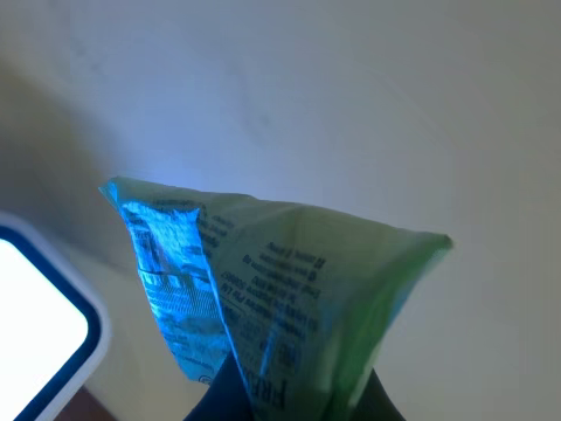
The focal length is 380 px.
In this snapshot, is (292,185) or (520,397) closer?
(292,185)

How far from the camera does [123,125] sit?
0.202 metres

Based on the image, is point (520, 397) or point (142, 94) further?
point (520, 397)

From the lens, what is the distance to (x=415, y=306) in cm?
23.2

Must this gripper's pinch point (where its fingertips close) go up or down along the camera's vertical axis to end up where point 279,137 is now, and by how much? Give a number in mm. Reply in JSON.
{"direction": "up", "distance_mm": 73}

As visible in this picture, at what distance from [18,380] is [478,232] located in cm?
23.7

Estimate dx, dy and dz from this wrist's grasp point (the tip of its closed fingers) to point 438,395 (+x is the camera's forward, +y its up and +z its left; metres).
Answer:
(0.161, -0.093, -0.106)

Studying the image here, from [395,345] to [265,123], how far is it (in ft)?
0.538

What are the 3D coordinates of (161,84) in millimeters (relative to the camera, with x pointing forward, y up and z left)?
(193, 64, 60)

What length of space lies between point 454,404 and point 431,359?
0.044 m

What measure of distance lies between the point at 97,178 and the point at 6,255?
0.060m

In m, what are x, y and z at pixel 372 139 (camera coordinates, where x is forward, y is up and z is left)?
(0.196, 0.037, -0.048)

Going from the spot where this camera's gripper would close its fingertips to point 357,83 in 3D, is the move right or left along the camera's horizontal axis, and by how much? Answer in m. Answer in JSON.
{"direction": "right", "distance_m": 0.035}

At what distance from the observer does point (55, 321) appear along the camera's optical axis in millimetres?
178

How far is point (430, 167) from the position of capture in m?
0.199

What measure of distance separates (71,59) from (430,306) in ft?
0.799

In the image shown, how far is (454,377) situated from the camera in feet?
0.816

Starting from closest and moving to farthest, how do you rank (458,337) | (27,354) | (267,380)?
(267,380), (27,354), (458,337)

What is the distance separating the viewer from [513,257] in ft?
0.704

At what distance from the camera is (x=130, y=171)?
21.1cm

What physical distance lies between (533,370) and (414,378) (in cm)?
8.0

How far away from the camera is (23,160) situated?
213mm

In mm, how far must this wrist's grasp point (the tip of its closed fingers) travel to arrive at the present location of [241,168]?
128

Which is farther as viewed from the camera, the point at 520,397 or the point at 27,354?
the point at 520,397

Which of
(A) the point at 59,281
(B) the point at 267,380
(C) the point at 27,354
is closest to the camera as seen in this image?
(B) the point at 267,380

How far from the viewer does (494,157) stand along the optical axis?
194mm

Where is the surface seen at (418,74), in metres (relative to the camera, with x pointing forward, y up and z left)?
(0.187, 0.068, -0.069)
